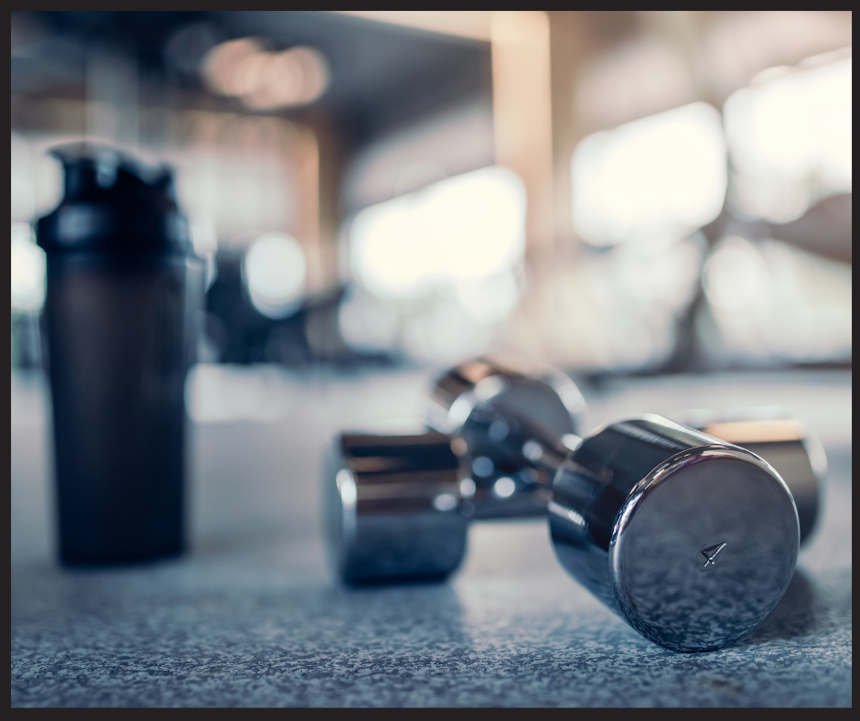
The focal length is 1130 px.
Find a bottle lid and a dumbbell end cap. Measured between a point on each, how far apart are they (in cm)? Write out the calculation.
Bottle lid: at (112, 205), depth ≈ 58.6 cm
Dumbbell end cap: at (703, 548), depth ≈ 43.7 cm
Offset in the image plane ≈ 31.1 cm
Depth offset = 58.6 - 43.7 = 14.9 cm
Straight-line distance = √(offset in the image plane² + depth offset²) = √(31.1² + 14.9²) = 34.5 cm
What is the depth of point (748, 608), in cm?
44.2
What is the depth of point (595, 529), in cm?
45.2
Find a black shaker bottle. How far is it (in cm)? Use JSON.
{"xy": [117, 357], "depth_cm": 60.1}
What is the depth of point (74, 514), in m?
0.607
